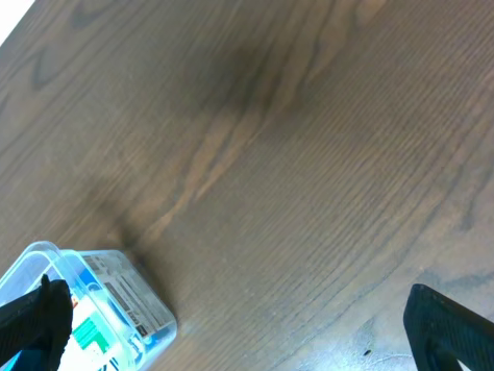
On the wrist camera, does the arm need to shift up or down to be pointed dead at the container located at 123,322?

down

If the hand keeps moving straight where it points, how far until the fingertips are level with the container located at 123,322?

130 millimetres

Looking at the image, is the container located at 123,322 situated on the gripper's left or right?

left

